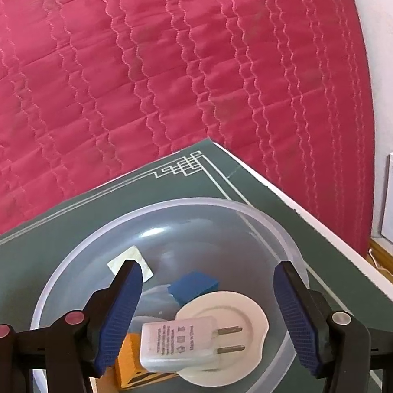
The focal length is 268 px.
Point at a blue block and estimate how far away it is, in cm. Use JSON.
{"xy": [194, 285], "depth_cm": 18.9}
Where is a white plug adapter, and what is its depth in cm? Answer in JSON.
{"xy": [177, 344], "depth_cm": 12.8}
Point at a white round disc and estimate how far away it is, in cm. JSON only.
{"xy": [240, 309], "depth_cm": 15.8}
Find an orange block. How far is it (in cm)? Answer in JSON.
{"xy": [130, 361], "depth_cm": 14.0}
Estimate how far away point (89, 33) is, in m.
0.353
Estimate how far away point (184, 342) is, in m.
0.128
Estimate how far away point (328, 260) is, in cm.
19.6
